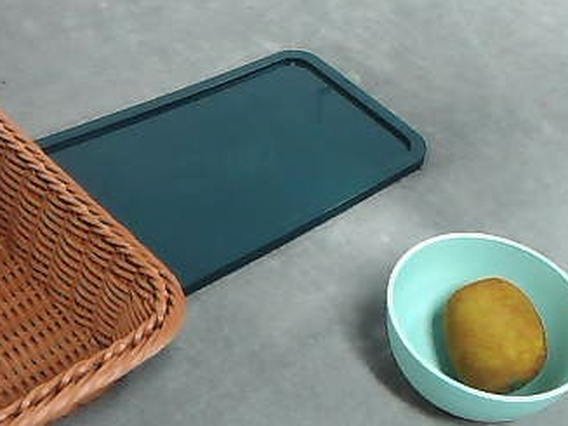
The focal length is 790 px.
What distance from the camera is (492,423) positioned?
43.7cm

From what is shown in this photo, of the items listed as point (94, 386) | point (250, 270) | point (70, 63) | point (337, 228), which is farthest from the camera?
point (70, 63)

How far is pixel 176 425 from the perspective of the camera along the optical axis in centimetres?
41.9

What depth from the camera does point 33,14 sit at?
680 mm

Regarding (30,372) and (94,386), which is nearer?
(94,386)

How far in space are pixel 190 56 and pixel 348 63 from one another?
0.130 metres

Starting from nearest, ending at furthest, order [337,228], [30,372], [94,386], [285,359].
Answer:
[94,386] → [30,372] → [285,359] → [337,228]

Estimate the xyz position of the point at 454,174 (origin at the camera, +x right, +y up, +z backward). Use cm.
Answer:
(12.9, 2.9, -59.1)

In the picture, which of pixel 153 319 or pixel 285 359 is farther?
pixel 285 359

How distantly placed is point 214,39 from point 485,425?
15.83 inches

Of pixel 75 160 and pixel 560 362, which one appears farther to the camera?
pixel 75 160

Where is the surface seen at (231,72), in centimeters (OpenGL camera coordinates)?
(-4.0, 11.1, -64.6)

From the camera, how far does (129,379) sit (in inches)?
17.20

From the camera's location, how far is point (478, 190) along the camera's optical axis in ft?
1.910

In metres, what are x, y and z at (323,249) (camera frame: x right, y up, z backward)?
(0.026, -0.024, -0.523)

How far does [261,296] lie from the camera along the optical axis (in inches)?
19.25

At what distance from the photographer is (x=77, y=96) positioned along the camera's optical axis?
2.004ft

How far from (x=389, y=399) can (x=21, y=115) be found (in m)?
0.331

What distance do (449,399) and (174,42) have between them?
1.289 feet

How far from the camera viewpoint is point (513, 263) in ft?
1.543

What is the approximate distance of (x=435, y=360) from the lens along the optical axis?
463 millimetres

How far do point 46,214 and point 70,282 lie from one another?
0.130 feet

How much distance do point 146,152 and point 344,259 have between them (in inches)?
6.32
